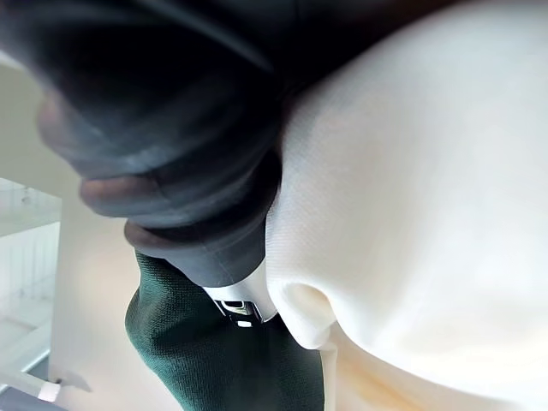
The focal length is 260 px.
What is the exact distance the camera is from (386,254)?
7.3 cm

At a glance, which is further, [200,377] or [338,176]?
[200,377]

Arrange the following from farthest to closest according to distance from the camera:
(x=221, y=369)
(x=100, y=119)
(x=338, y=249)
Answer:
(x=221, y=369) > (x=338, y=249) > (x=100, y=119)

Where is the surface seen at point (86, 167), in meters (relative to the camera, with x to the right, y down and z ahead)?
(-0.040, -0.011, 0.057)

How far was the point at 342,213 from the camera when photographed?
0.220ft

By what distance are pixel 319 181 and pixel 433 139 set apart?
0.095ft

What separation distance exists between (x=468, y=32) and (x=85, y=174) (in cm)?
8.9

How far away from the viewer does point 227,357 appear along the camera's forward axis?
97 millimetres

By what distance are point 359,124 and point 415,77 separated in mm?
15

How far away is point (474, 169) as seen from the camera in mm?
64

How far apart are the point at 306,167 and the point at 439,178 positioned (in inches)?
1.34

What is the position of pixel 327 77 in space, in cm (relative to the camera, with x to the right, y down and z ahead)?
(1.4, -3.3, 6.2)

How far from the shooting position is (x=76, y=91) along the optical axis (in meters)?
0.04

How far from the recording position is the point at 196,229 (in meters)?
0.07

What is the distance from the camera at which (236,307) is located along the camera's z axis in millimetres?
93

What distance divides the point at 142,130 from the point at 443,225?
0.248 ft

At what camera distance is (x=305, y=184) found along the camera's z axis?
6.4cm

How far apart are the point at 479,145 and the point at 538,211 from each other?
21mm

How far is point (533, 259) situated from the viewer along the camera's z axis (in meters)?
0.07

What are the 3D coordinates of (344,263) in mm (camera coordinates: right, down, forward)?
(21, 13, 71)

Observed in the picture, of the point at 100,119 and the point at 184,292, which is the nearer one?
the point at 100,119

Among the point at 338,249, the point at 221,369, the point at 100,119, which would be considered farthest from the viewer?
the point at 221,369

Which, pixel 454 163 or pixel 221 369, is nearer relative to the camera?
pixel 454 163
